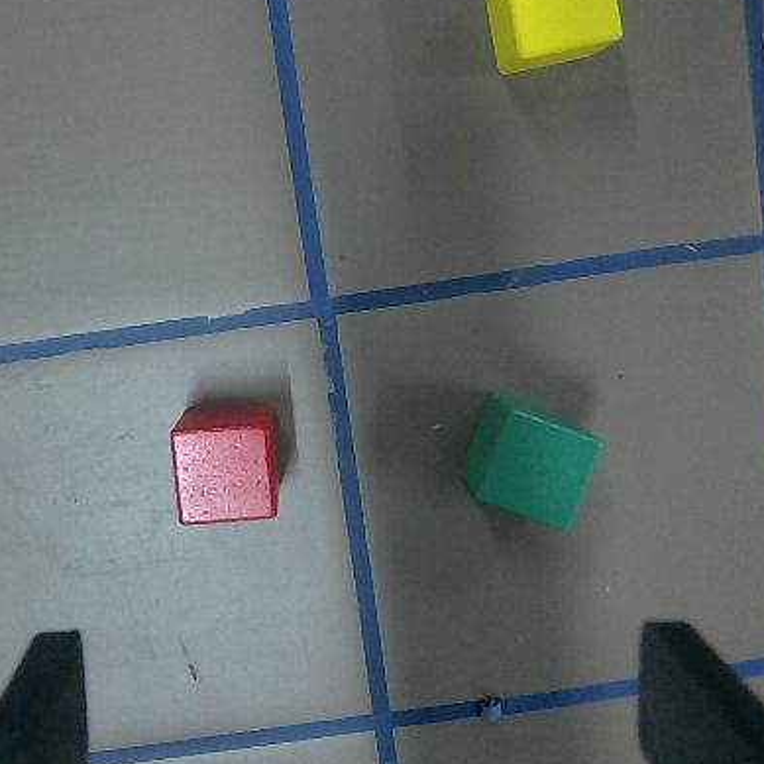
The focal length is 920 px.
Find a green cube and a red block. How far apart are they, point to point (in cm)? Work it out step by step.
Green cube: pixel (529, 462), depth ≈ 44.3 cm
Red block: pixel (224, 444), depth ≈ 45.5 cm
Difference in the image plane ≈ 14.8 cm
Depth difference = 45.5 - 44.3 = 1.2 cm
Straight-line distance = √(difference in the image plane² + depth difference²) = √(14.8² + 1.2²) = 14.8 cm
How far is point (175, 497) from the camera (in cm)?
50.3
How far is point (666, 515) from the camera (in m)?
0.503
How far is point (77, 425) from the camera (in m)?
0.497
